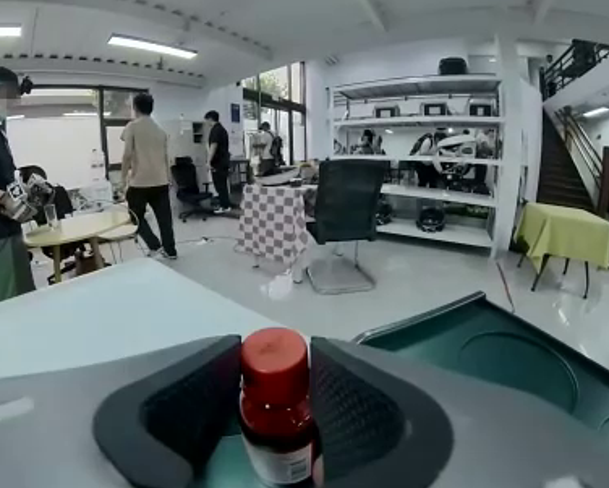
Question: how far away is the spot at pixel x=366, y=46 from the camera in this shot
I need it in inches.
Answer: 113.4 inches

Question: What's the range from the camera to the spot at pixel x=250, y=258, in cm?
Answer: 255.0 centimeters

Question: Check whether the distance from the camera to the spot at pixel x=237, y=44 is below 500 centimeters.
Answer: Yes

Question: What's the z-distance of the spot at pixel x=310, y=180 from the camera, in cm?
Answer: 209.3 centimeters

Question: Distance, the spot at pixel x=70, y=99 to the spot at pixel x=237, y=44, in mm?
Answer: 3143 millimeters

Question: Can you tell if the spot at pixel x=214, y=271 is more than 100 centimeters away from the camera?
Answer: Yes

